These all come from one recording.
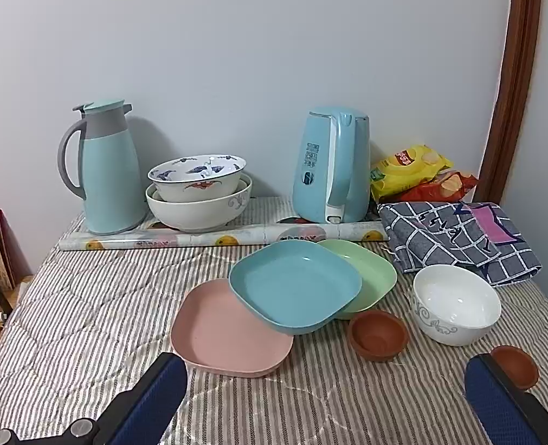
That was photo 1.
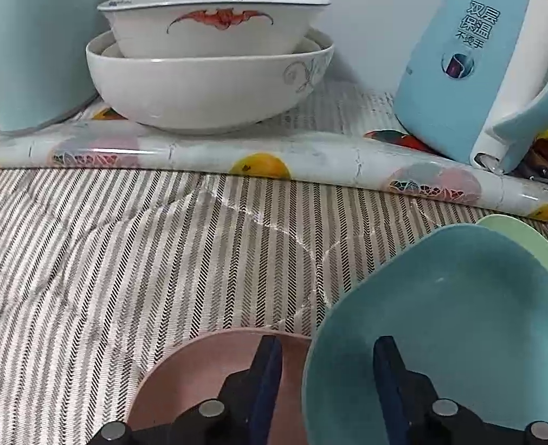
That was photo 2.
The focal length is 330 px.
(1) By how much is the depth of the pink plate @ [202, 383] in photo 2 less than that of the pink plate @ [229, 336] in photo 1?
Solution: 25.4 cm
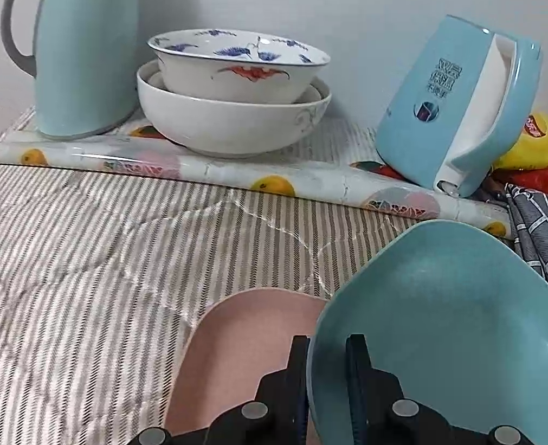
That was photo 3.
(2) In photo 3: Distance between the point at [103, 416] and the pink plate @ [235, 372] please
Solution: 8.7 cm
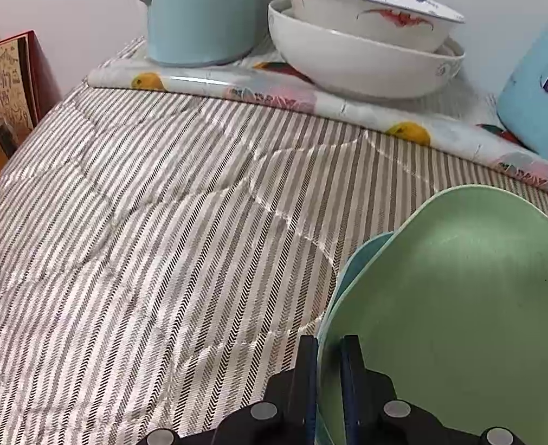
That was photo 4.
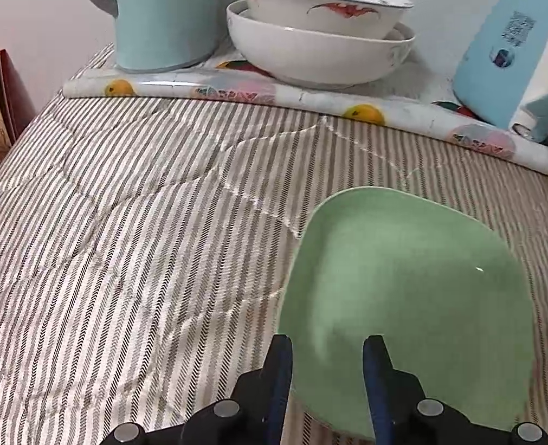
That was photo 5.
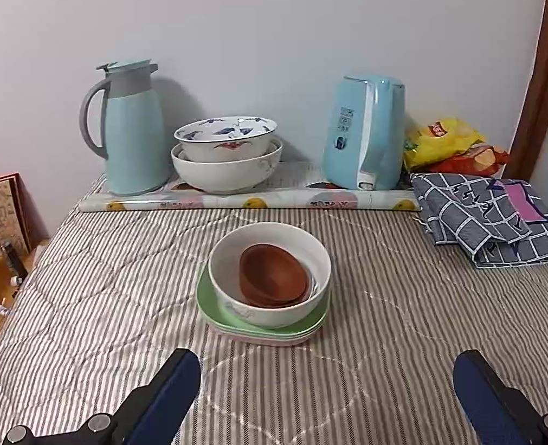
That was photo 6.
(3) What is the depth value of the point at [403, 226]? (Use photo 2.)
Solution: 21.3 cm
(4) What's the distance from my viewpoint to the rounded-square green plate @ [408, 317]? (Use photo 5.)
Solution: 17.2 cm
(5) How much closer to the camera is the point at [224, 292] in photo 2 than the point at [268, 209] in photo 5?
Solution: 6.5 cm
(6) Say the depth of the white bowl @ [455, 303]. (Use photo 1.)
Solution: 39.4 cm
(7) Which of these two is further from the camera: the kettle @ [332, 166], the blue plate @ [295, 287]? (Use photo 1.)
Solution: The kettle
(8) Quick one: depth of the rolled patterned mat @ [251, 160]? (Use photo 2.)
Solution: 21.2 cm
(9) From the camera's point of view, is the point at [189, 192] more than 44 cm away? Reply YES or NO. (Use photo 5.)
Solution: NO
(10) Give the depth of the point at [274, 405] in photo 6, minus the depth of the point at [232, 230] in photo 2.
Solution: 7.8 cm
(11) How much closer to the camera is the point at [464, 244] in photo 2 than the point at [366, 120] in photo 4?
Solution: 13.2 cm
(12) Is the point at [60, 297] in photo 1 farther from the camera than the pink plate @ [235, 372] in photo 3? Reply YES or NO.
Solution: YES
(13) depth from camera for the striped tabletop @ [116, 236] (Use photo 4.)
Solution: 20.5 cm
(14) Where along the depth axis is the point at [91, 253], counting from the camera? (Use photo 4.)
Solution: 19.7 cm
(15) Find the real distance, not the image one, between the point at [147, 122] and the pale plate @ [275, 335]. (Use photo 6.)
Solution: 43.2 cm
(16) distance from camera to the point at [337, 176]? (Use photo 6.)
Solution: 57.9 cm
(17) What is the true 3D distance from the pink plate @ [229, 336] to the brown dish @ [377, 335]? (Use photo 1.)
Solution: 17.9 cm
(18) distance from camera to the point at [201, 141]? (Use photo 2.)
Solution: 21.4 cm
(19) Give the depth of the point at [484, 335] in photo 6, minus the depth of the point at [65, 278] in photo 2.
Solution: 16.1 cm
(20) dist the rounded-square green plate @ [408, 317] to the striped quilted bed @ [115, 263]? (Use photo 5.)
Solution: 18.8 cm
